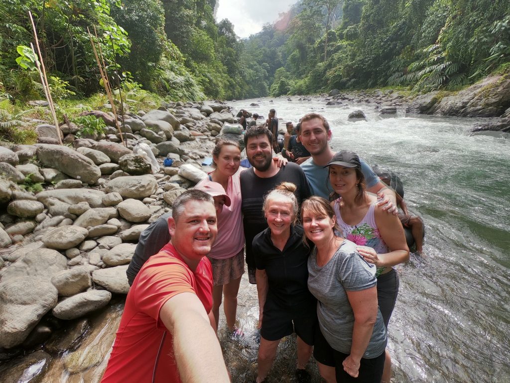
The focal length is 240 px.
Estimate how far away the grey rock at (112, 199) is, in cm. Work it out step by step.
Edge pixels: (101, 199), (123, 199)
True size ~ 38.9 cm
Apparent size = 123 - 101 = 22 px
Depth = focal length * true size / apparent size = 240 * 38.9 / 22 = 424.4 cm
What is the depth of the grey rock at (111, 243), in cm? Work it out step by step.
Edge pixels: (99, 247), (119, 237)
True size ~ 34.4 cm
Apparent size = sqrt((119 - 99)**2 + (247 - 237)**2) = 22 px
Depth = focal length * true size / apparent size = 240 * 34.4 / 22 = 375.3 cm
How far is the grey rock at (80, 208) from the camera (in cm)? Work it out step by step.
Edge pixels: (69, 213), (88, 203)
True size ~ 36.6 cm
Apparent size = sqrt((88 - 69)**2 + (213 - 203)**2) = 21 px
Depth = focal length * true size / apparent size = 240 * 36.6 / 21 = 418.3 cm
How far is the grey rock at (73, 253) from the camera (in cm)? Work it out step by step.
Edge pixels: (65, 255), (79, 250)
True size ~ 21.2 cm
Apparent size = sqrt((79 - 65)**2 + (255 - 250)**2) = 15 px
Depth = focal length * true size / apparent size = 240 * 21.2 / 15 = 339.2 cm
